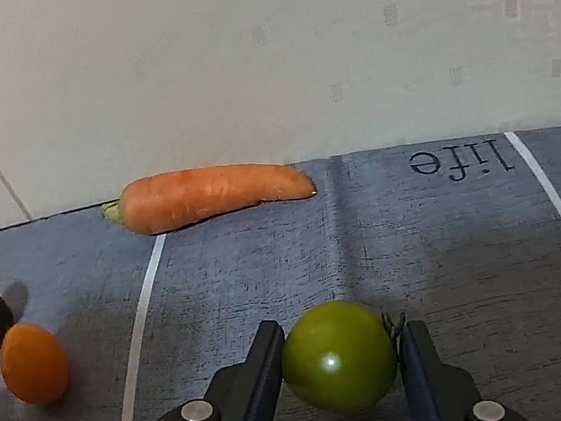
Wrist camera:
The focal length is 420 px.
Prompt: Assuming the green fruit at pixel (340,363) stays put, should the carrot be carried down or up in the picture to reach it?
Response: down

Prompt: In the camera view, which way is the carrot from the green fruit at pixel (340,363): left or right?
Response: left

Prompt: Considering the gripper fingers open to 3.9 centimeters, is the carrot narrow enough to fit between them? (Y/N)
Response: Y

